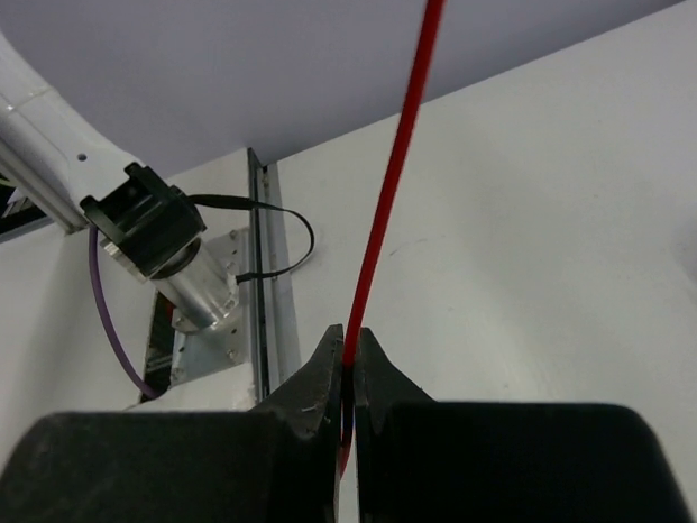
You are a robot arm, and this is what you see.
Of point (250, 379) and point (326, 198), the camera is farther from point (326, 198).
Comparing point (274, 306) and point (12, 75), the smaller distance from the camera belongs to point (12, 75).
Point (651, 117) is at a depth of 47.4 cm.
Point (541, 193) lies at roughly 45.3 cm from the camera.
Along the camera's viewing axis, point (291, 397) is 8.8 cm out.
